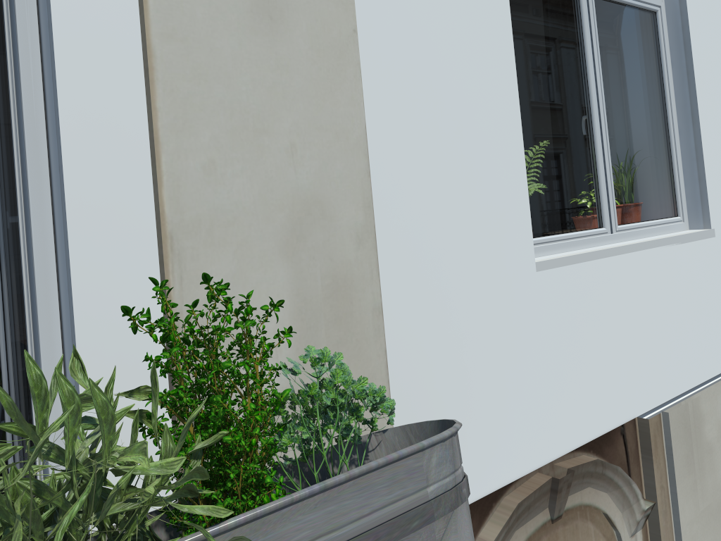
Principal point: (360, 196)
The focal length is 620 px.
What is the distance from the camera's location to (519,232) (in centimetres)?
240

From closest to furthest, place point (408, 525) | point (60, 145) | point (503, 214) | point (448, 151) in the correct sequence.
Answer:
1. point (408, 525)
2. point (60, 145)
3. point (448, 151)
4. point (503, 214)

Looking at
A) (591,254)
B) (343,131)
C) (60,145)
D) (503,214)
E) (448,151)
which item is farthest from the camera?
(591,254)

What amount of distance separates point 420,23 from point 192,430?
72.0 inches

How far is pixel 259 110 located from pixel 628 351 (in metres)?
2.09

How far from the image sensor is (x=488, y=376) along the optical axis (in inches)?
87.4

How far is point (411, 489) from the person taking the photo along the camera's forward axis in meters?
0.58

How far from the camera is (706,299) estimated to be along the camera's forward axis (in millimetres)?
3294

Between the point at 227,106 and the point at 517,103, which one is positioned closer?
the point at 227,106

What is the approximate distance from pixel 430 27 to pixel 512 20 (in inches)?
26.8

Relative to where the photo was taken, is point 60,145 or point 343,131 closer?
point 60,145

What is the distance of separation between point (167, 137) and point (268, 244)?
0.37 m

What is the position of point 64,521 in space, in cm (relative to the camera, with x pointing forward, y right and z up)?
(39, -19, -20)

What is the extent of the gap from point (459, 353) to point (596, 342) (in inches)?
32.9

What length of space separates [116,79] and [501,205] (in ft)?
4.71

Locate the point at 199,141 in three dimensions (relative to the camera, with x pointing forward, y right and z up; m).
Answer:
(1.53, -0.40, 0.14)

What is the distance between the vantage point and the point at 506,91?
2.42m

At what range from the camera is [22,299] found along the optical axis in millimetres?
5781

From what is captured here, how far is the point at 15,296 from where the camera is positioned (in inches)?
210

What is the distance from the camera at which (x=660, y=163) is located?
133 inches

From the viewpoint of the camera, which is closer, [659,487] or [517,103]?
[517,103]

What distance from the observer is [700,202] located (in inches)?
135

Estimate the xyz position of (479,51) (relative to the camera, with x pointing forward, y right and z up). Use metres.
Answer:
(2.34, 0.45, 0.55)
